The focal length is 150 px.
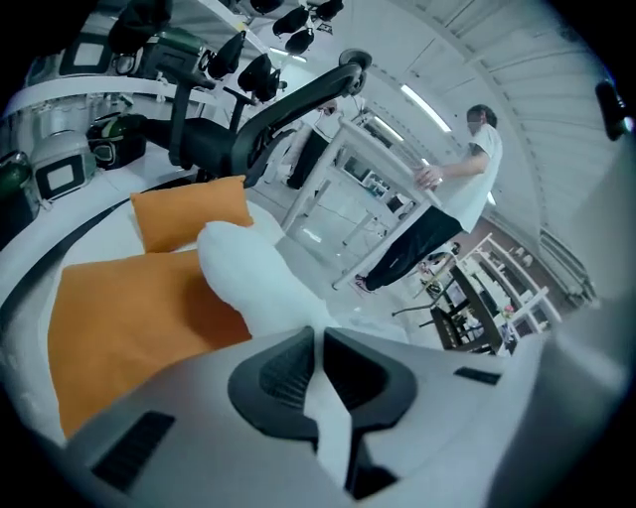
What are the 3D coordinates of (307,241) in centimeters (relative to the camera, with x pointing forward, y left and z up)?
(121.7, 7.5, 10.3)

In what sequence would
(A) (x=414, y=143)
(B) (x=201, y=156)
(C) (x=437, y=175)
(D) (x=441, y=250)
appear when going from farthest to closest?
(A) (x=414, y=143)
(D) (x=441, y=250)
(C) (x=437, y=175)
(B) (x=201, y=156)

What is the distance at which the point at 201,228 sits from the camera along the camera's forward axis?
38.3 centimetres

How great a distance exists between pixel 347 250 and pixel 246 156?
4.060 ft

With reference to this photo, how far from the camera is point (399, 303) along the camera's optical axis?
1.43m

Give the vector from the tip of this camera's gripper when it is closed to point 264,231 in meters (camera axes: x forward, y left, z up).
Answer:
(0.449, 0.209, 0.141)

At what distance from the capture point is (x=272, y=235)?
57.1 centimetres

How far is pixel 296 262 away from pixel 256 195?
40.45 inches

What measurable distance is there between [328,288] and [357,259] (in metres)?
0.66

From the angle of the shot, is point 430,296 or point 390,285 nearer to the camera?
point 390,285

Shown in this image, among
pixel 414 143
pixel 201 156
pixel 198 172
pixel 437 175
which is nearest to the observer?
pixel 201 156

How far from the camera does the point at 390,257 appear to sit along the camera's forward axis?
3.231 ft

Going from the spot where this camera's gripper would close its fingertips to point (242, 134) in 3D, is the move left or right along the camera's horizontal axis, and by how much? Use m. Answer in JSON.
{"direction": "left", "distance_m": 0.265}

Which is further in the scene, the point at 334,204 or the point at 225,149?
the point at 334,204

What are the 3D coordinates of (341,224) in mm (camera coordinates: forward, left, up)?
(1944, -324, 391)

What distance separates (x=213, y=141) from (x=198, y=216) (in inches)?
14.60

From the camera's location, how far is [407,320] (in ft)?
4.20

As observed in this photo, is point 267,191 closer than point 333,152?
No

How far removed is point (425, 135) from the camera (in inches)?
123.77

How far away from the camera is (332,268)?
116.0 centimetres

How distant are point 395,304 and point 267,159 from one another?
1.56 metres

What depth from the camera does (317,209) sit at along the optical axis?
6.022ft

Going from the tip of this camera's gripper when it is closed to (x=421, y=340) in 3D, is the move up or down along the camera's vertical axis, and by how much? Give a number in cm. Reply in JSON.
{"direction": "down", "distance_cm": 81.1}

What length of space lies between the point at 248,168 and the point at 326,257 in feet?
2.79

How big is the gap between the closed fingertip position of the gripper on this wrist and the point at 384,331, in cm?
63.2

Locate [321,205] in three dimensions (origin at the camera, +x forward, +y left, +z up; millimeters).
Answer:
(1993, -64, 663)

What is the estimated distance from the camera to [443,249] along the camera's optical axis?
1.37 m
